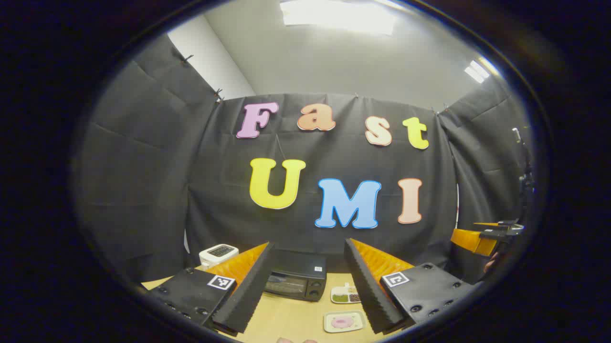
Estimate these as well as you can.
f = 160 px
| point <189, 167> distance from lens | 92 cm |
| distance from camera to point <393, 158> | 90 cm |
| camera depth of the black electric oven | 47 cm |
